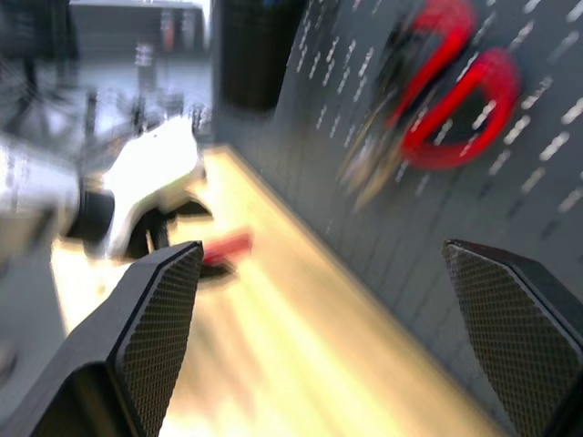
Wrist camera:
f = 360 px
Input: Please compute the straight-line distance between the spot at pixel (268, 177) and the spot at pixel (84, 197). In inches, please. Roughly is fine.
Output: 13 in
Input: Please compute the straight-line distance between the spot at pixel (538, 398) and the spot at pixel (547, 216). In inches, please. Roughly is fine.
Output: 8 in
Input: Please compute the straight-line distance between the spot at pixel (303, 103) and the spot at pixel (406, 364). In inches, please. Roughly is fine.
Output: 12 in
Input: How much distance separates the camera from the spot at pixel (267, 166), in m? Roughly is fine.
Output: 0.54 m
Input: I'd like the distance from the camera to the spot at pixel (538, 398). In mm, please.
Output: 66 mm
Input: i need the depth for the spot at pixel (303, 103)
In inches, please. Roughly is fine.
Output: 16 in
